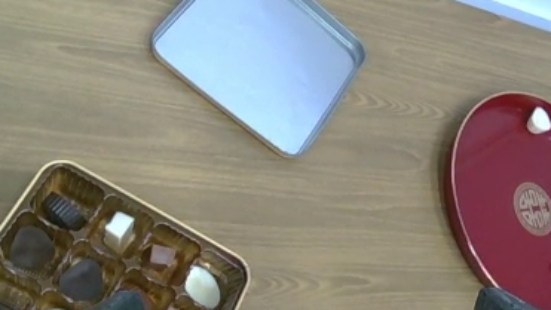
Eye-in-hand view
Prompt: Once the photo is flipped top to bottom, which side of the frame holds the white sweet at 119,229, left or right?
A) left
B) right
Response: A)

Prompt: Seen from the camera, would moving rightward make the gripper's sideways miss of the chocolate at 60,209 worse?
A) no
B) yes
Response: B)

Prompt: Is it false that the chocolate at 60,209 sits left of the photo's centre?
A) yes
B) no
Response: B)

